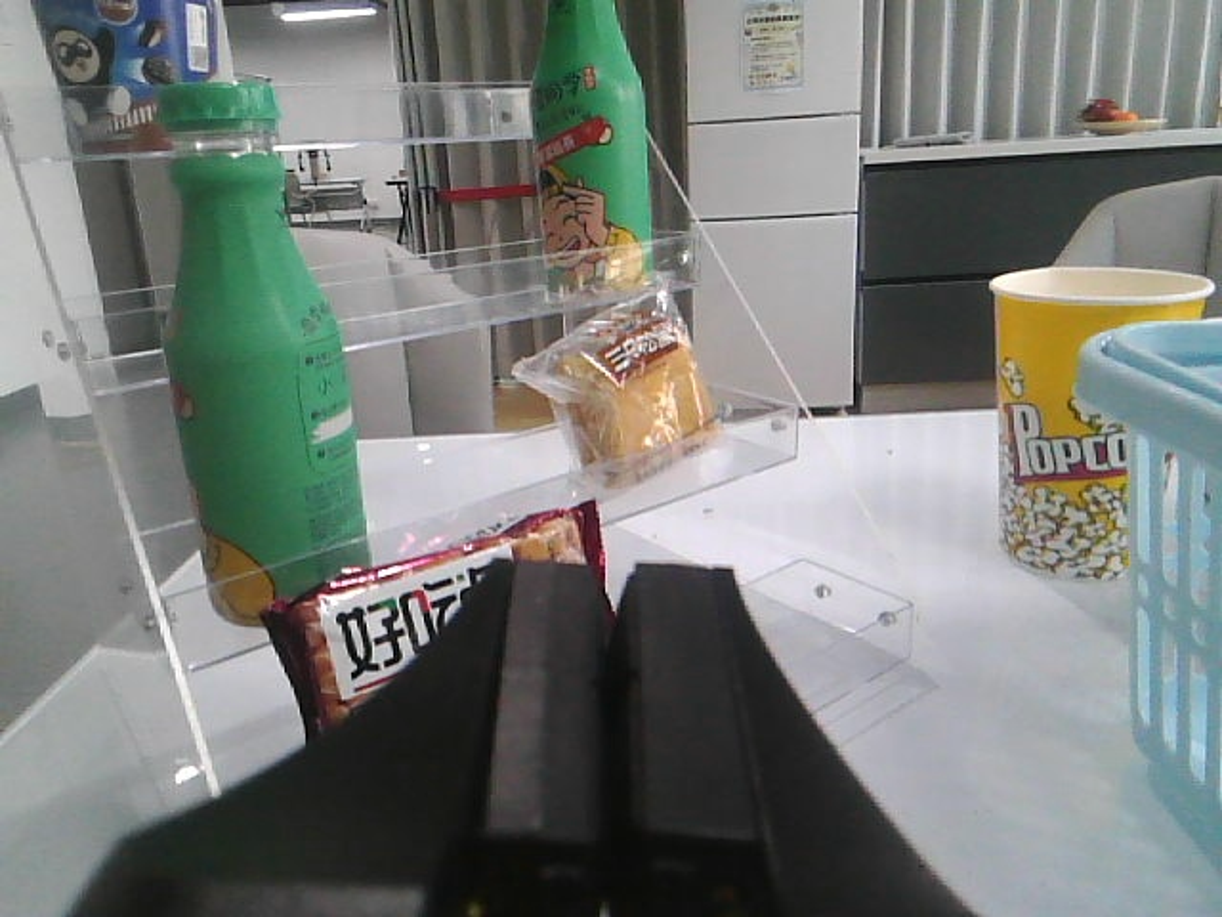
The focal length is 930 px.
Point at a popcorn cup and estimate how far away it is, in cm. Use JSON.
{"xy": [1062, 449], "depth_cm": 55.9}
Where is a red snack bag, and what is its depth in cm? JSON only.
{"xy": [358, 629], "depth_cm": 34.2}
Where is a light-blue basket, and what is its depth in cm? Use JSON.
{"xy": [1152, 373], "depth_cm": 33.8}
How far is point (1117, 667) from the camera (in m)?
0.489
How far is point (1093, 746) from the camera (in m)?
0.432
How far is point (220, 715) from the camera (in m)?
0.497
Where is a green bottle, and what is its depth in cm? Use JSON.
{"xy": [252, 333], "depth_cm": 34.7}
